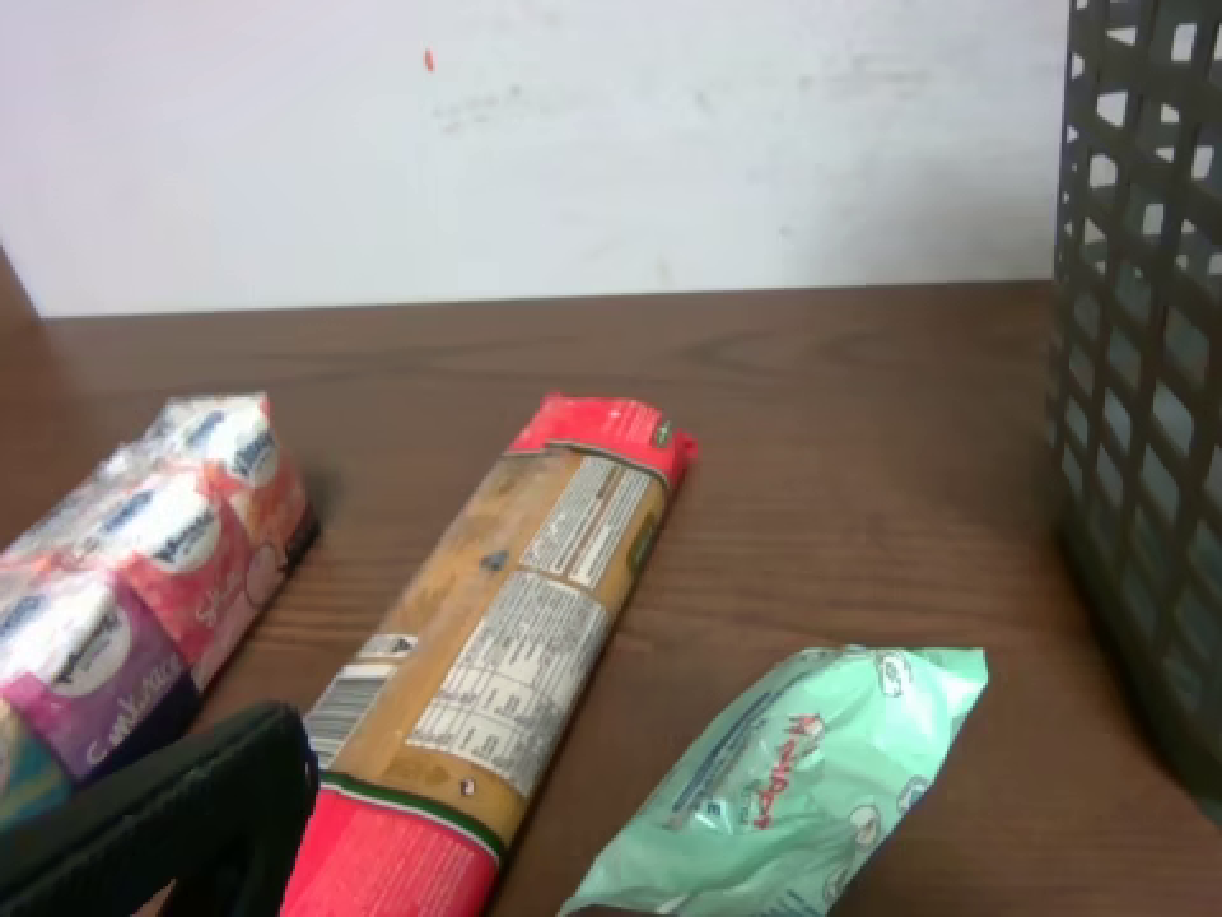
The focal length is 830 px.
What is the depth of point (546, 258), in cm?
60.4
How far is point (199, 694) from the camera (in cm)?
31.2
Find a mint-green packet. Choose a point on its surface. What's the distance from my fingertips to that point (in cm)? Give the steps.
Where the fingertips would meet: at (699, 752), depth ≈ 9.5 cm
Mint-green packet: at (808, 767), depth ≈ 22.6 cm
Ahead = object depth − fingertip depth = 22.6 − 9.5 = 13.1 cm
Right of the fingertips ≈ 2.8 cm
Down from the fingertips ≈ 5.1 cm
Distance = √(ahead² + right² + down²) = √(13.1² + 2.8² + 5.1²) = 14.3 cm
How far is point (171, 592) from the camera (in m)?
0.296
